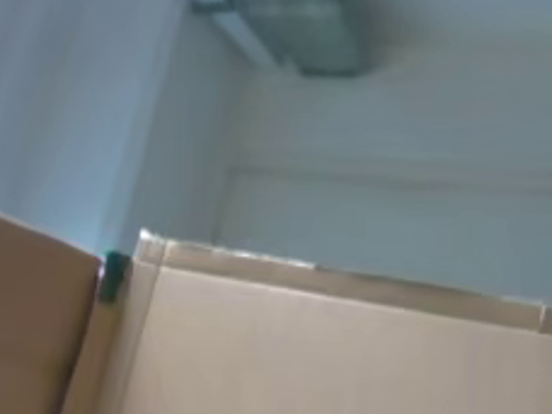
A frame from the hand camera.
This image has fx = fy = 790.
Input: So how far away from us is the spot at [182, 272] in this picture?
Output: 101.8 cm
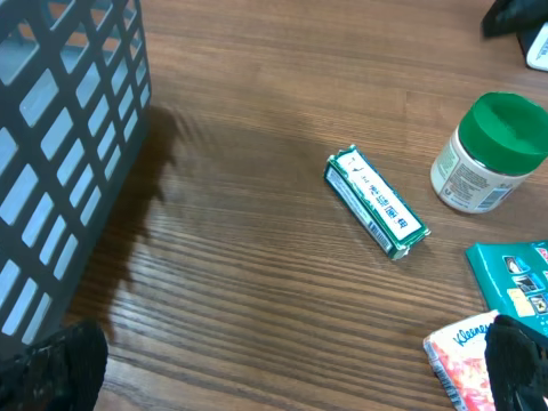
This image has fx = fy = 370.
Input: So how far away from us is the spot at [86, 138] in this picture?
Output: 21.8 cm
